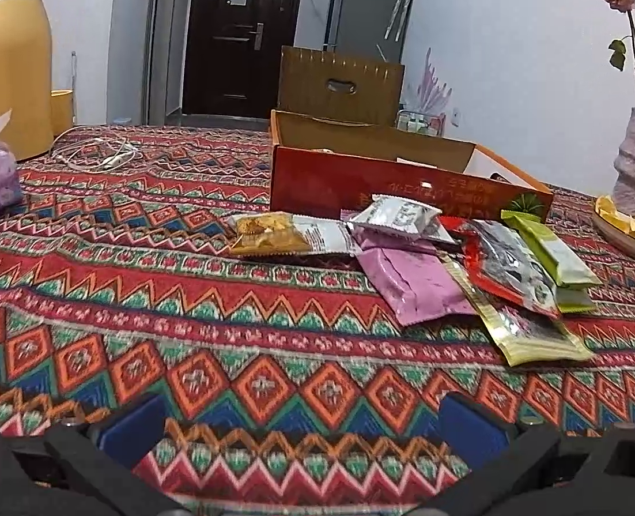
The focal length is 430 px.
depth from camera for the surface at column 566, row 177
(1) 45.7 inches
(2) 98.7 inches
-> 1
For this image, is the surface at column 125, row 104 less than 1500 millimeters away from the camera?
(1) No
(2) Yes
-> 1
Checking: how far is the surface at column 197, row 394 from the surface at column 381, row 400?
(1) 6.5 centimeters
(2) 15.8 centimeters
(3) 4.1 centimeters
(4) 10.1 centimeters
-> 4
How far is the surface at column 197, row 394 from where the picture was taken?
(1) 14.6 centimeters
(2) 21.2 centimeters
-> 2
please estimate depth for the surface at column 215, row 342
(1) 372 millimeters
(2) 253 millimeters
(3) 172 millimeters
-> 2
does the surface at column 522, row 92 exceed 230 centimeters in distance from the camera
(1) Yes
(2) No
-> 2
